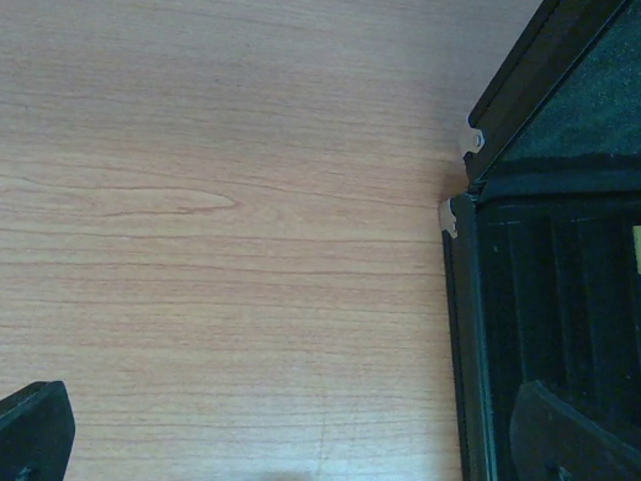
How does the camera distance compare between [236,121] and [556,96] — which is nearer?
[556,96]

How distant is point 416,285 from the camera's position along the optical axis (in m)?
0.274

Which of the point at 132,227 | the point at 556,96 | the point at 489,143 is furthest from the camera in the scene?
the point at 132,227

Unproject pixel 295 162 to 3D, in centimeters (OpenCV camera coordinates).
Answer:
(-1.4, -4.4, 27.0)

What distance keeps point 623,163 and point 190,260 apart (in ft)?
0.735

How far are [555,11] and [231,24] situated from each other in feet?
0.565

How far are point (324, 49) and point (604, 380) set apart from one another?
24.1cm

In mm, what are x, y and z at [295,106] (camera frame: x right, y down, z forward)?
(-15, -76, 274)

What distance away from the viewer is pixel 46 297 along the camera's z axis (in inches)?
9.36

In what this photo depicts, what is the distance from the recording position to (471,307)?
9.47 inches

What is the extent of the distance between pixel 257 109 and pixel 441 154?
0.361 ft

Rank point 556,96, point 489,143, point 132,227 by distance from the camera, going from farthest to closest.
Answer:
point 132,227 → point 489,143 → point 556,96

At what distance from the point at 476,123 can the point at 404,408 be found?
5.99 inches

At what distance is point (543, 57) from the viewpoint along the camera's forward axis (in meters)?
0.181

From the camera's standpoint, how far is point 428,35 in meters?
0.294

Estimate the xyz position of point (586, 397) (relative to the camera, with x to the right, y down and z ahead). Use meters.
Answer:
(0.143, 0.085, 0.268)

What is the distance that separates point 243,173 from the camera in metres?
0.264

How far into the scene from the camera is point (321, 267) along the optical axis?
10.46 inches

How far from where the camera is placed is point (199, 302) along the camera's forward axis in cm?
25.2

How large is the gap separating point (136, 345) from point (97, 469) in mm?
63

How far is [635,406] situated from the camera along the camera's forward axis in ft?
0.870
